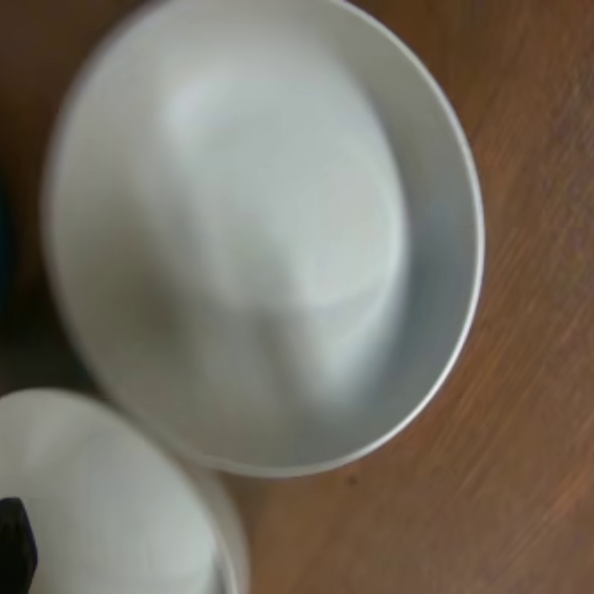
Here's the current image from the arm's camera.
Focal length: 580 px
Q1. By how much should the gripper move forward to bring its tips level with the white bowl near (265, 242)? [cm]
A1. 20.2cm

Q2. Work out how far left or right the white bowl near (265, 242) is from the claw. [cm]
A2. Left: 2.3cm

